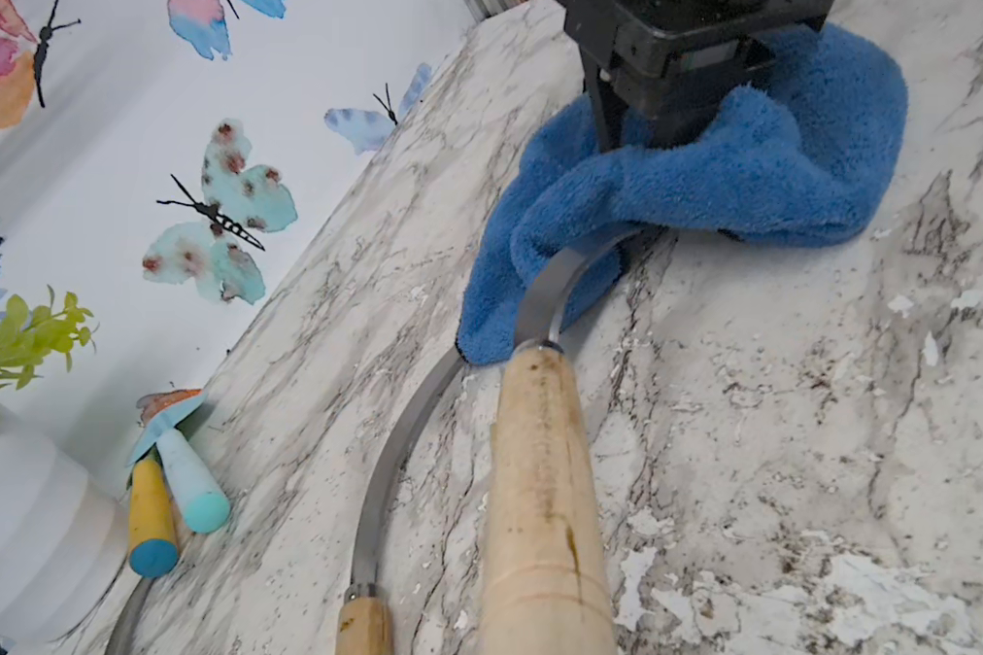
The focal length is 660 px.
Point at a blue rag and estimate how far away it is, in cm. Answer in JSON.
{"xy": [787, 172], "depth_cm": 23.4}
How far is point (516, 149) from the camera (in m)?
0.448
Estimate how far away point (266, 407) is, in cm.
43.6
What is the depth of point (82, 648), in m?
0.395
